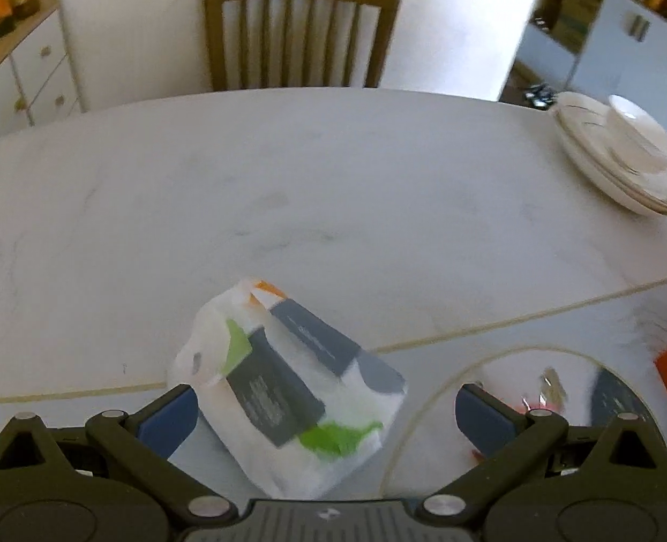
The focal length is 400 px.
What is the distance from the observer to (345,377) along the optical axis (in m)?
0.176

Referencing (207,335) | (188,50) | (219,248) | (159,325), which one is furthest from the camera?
(188,50)

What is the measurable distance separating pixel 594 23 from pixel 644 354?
251.7 centimetres

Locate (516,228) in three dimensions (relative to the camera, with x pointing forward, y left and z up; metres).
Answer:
(0.317, -0.156, 0.038)

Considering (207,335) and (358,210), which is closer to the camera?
(207,335)

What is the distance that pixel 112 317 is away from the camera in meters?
0.224

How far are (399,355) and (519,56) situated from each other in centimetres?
310.8

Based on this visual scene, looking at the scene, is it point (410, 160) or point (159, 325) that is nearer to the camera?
point (159, 325)

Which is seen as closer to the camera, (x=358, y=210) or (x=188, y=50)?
(x=358, y=210)

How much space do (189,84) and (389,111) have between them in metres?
0.780

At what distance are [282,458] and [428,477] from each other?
8.3 cm

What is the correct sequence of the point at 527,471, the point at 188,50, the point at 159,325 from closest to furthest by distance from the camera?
the point at 527,471
the point at 159,325
the point at 188,50

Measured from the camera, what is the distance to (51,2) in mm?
596

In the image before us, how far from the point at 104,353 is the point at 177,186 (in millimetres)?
145

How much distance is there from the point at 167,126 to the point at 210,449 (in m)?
0.292

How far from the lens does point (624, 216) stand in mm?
363

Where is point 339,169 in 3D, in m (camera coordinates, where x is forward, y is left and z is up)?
(0.327, -0.005, 0.085)

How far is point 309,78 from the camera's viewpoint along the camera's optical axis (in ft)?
3.189

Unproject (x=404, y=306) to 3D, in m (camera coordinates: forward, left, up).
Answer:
(0.256, -0.046, -0.023)

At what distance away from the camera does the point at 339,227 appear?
0.947 feet

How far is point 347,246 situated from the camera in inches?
11.00

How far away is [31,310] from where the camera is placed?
216mm

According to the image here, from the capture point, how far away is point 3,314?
0.210 metres
